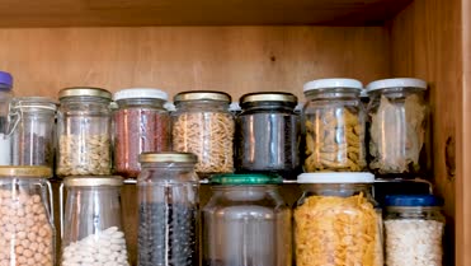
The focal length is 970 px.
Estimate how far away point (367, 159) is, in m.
1.17
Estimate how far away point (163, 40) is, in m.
1.30
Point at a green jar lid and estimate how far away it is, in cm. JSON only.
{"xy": [245, 180], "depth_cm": 106.2}
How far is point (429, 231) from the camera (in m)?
1.08
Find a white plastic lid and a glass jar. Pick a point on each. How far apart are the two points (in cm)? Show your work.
White plastic lid: pixel (335, 178), depth ~ 107.6 cm
Glass jar: pixel (168, 236), depth ~ 107.8 cm
Offset in the image plane ~ 19.5 cm
Depth offset = 107.8 - 107.6 = 0.2 cm
Distance = sqrt(offset in the image plane**2 + depth offset**2) = sqrt(19.5**2 + 0.2**2) = 19.5 cm
